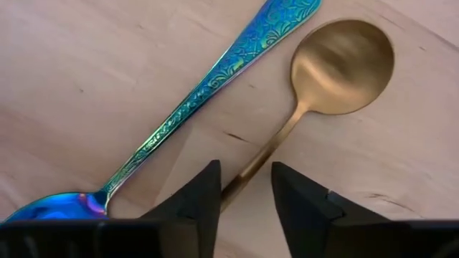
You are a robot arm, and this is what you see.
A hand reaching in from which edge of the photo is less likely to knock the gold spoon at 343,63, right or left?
Left
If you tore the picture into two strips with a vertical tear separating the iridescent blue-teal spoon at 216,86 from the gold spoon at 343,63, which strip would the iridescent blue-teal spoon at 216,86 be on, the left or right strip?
Left
